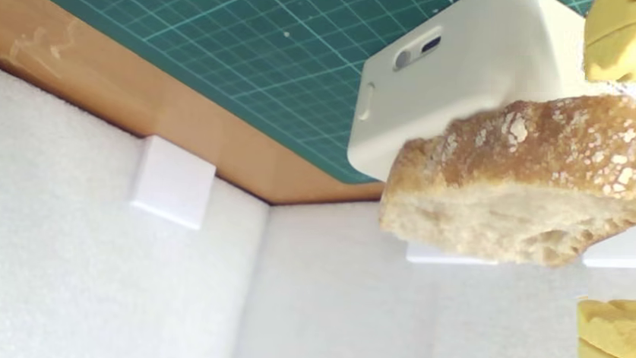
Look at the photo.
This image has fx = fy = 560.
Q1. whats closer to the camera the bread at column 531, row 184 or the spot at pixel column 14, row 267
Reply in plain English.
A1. It looks like the bread at column 531, row 184 is nearer.

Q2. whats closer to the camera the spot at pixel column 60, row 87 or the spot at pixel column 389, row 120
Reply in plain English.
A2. It looks like the spot at pixel column 389, row 120 is nearer.

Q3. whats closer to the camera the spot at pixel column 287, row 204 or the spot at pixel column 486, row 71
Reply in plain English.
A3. It looks like the spot at pixel column 486, row 71 is nearer.

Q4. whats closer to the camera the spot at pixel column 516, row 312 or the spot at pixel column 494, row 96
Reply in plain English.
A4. It looks like the spot at pixel column 494, row 96 is nearer.

